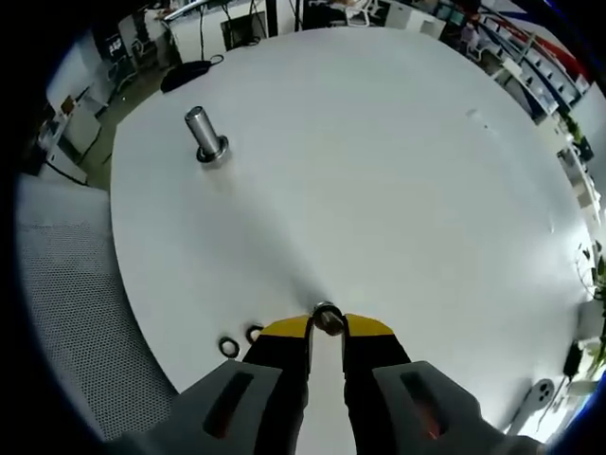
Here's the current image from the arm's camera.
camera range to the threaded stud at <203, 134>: 5.5 inches
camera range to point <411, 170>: 7.4 inches
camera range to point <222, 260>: 5.9 inches
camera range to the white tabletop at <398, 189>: 7.0 inches
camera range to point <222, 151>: 6.5 inches
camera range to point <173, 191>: 6.6 inches
